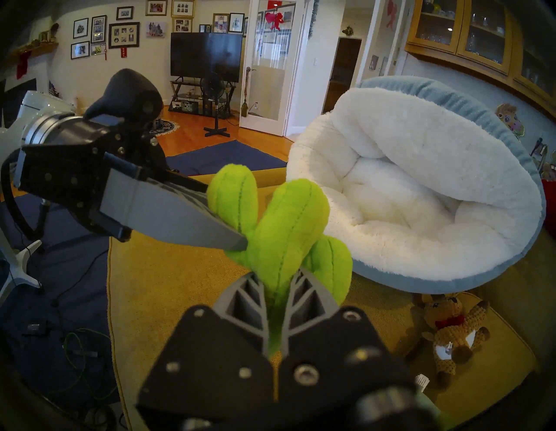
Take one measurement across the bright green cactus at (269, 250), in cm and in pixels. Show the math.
Real size ≈ 5.2 cm
Endpoints: (239, 264), (325, 225)
Size in the image = √((325 - 239)² + (264 - 225)²) = 94 px
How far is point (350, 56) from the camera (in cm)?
388.1
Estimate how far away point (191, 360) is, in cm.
5.5
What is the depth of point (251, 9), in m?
2.639
